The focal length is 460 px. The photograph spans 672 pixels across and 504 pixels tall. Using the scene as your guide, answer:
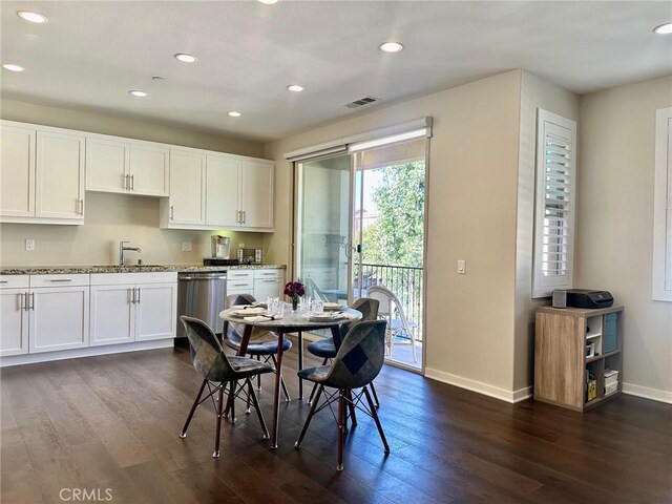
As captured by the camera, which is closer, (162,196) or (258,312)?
(258,312)

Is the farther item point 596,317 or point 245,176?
point 245,176

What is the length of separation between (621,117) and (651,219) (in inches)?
37.3

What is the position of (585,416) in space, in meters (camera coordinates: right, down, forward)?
(1.86, 1.23, 3.43)

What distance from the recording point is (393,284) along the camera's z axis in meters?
6.47

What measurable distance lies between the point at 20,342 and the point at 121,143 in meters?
2.32

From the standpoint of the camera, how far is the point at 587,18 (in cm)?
284

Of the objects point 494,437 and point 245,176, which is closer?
point 494,437

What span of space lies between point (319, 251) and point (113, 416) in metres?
3.26

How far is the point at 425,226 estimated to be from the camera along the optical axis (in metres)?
4.43

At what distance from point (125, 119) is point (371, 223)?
346 centimetres

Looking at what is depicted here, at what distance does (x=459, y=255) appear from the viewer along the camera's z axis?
413 cm

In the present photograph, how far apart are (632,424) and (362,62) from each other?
131 inches

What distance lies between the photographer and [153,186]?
5.46 m

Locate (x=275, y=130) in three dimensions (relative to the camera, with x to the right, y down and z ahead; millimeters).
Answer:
(-782, -1572, 5957)

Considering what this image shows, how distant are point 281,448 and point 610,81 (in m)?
3.93

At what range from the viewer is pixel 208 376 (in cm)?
270

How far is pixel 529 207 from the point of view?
12.4 feet

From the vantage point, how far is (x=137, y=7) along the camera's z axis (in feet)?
9.25

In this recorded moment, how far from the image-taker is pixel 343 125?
17.6 feet

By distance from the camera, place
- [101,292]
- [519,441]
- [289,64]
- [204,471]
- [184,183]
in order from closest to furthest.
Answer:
[204,471]
[519,441]
[289,64]
[101,292]
[184,183]

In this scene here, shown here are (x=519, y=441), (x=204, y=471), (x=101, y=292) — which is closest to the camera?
(x=204, y=471)

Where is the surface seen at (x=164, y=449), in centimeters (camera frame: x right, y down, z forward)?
(-101, 117, 271)
